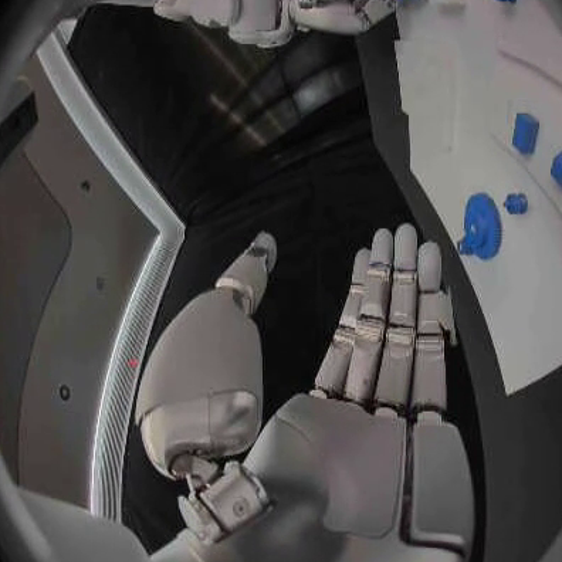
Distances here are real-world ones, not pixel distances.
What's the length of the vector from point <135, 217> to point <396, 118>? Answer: About 1.767 metres.
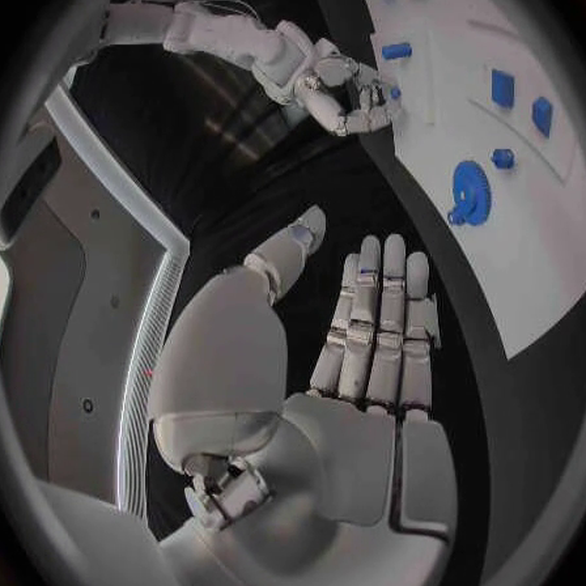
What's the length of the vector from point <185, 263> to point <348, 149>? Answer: About 1.594 metres.
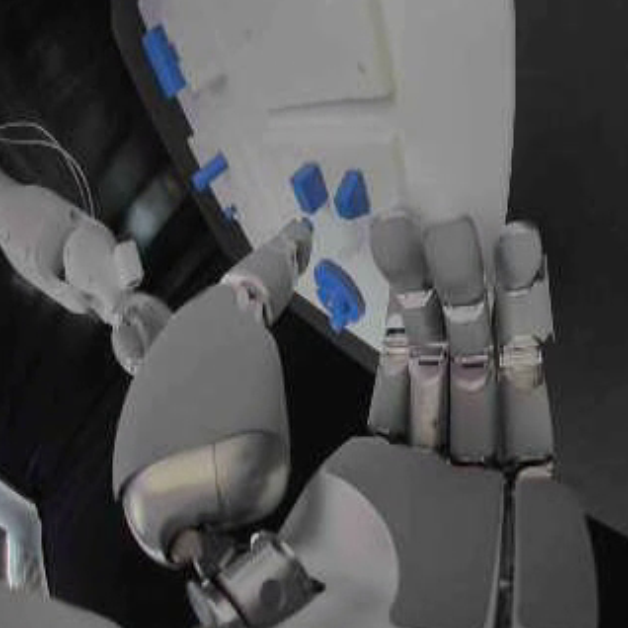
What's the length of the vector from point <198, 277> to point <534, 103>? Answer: About 1.290 metres.
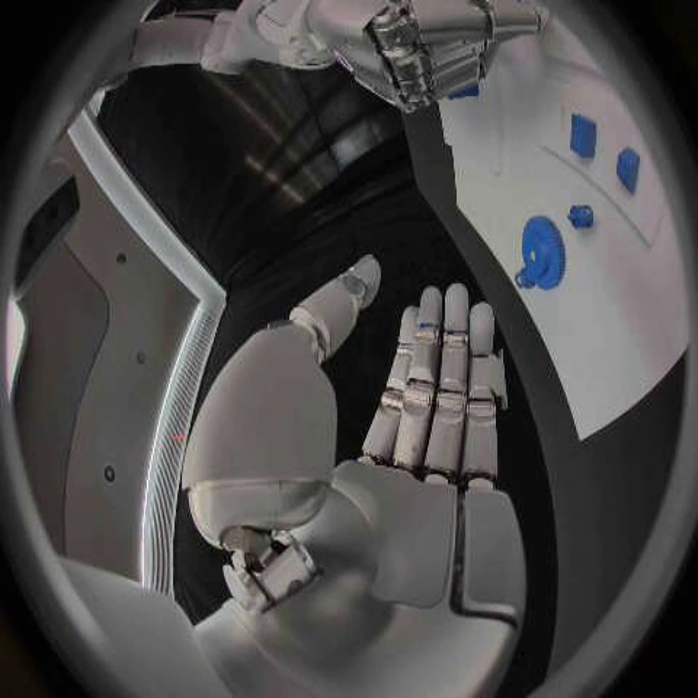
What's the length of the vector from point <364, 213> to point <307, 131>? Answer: About 0.504 metres.
